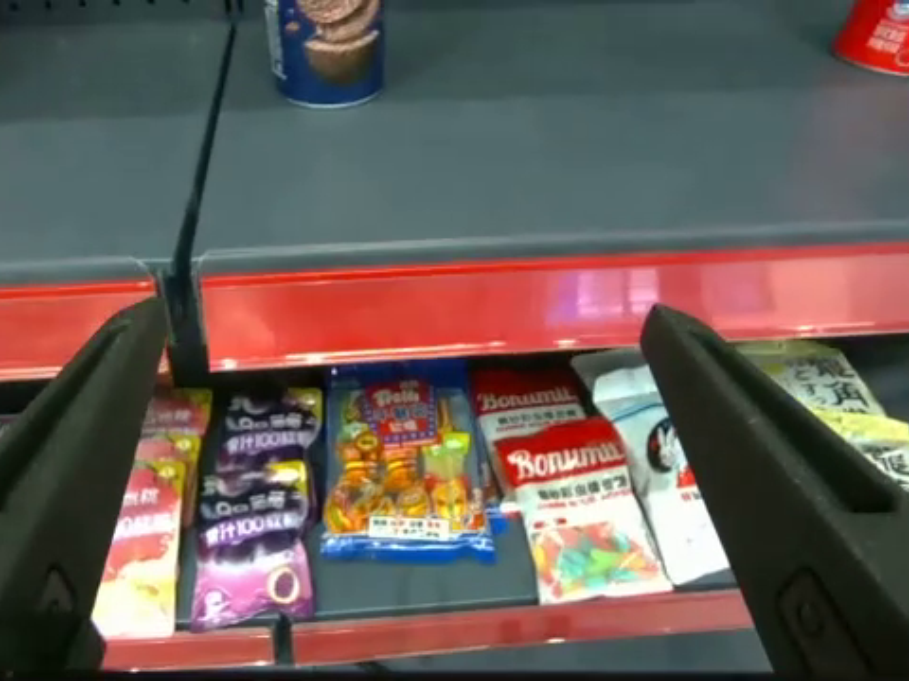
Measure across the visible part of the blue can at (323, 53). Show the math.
True size ≈ 6.2 cm
Edge pixels: (271, 53), (383, 53)
Size in the image = 383 - 271 = 112 px
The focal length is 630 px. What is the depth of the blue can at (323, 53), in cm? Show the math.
Distance from the camera = focal length * true size / size in the image = 630 * 6.2 / 112 = 34.9 cm
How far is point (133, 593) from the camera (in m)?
0.547
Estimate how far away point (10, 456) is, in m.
0.084
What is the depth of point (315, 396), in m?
0.693
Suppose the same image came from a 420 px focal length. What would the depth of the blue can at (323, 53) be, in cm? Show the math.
Distance from the camera = focal length * true size / size in the image = 420 * 6.2 / 112 = 23.2 cm
